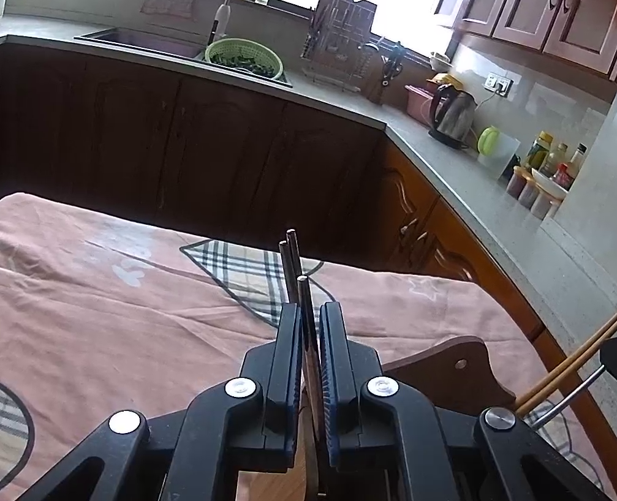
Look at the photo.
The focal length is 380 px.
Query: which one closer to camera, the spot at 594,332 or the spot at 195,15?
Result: Measured from the camera, the closer of the spot at 594,332 and the spot at 195,15 is the spot at 594,332.
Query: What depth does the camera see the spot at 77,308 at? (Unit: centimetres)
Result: The estimated depth of the spot at 77,308 from the camera is 32.0 centimeters.
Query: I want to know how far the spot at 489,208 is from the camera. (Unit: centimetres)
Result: The camera sees the spot at 489,208 at a depth of 91.0 centimeters.
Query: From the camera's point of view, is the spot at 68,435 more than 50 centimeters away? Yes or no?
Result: No.
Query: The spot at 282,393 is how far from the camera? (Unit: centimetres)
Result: The spot at 282,393 sits 8.0 centimeters from the camera.
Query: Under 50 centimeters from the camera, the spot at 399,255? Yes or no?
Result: No.
